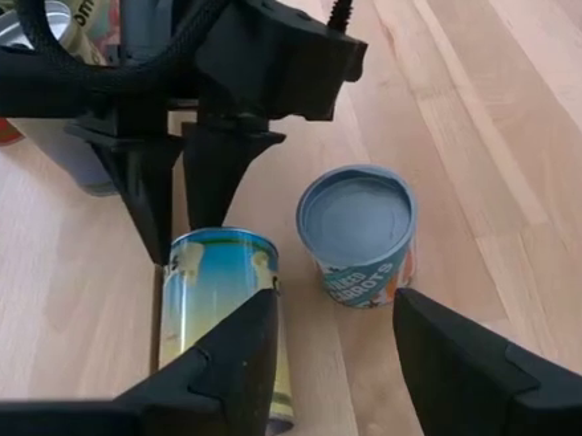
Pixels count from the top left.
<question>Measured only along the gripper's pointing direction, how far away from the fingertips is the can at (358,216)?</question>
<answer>12.9 cm</answer>
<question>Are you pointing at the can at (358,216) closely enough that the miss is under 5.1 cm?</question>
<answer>yes</answer>
